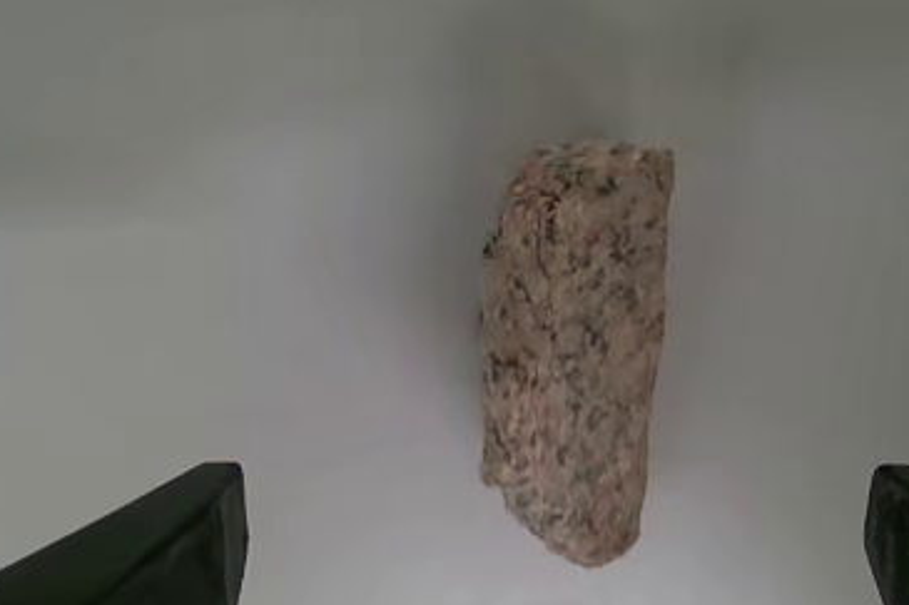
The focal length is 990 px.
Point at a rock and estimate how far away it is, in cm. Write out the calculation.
Pixel: (574, 260)
Endpoints: (556, 551), (583, 146)
Apparent span = √((583 − 556)² + (551 − 146)²) = 406 px
True span ≈ 5.7 cm
Distance from the camera = focal length × true span ÷ apparent span = 990 × 5.7 ÷ 406 = 13.9 cm
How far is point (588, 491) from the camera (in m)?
0.142
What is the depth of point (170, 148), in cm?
15.2
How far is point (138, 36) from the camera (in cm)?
14.8
